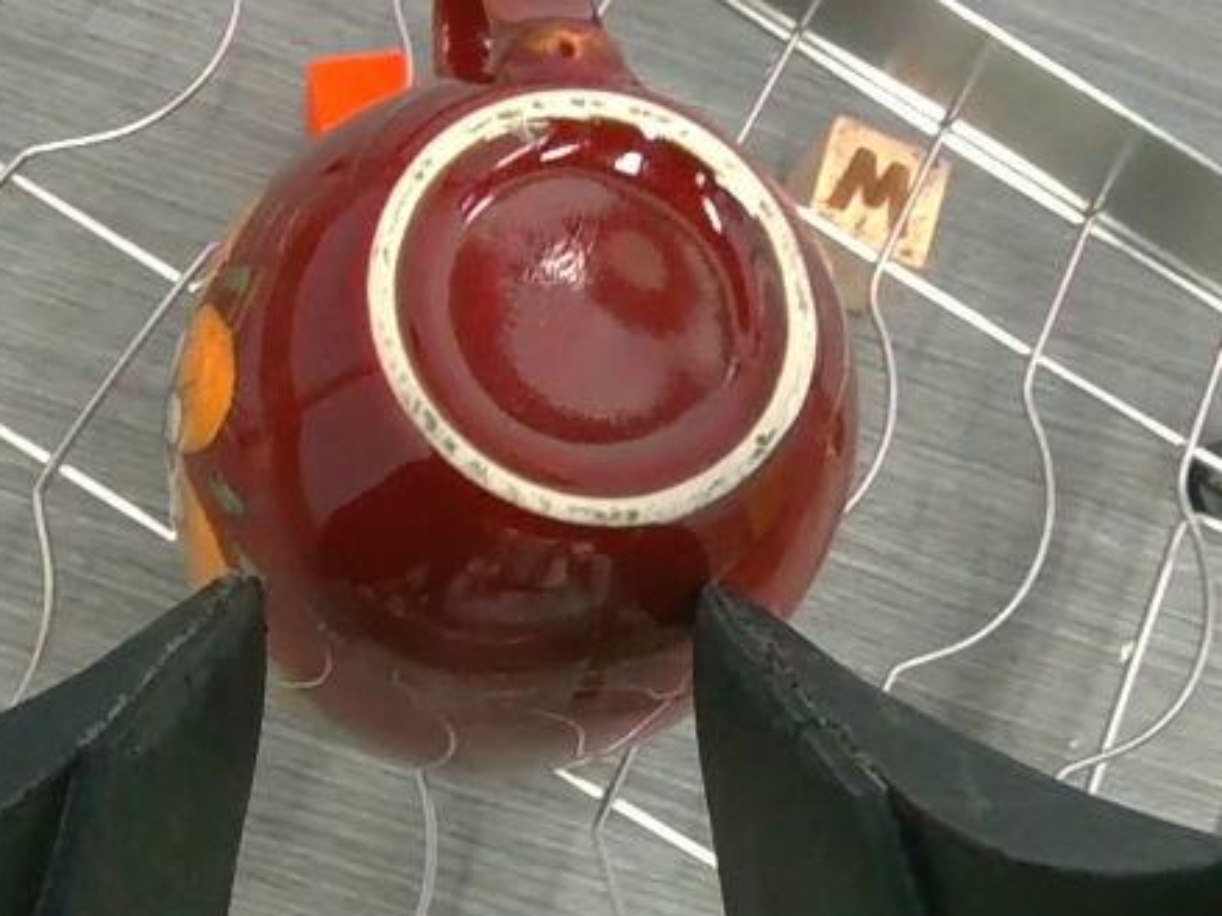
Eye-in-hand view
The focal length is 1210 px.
[request] Using a depth slice that isolates whichever of the orange block at <343, 76> and the red mug is nearer, would the slice contain the red mug?
[reply] yes
[request] Assuming the orange block at <343, 76> and the red mug were identical in real size, which would cover fewer pixels, the red mug or the orange block at <343, 76>?
[reply] the orange block
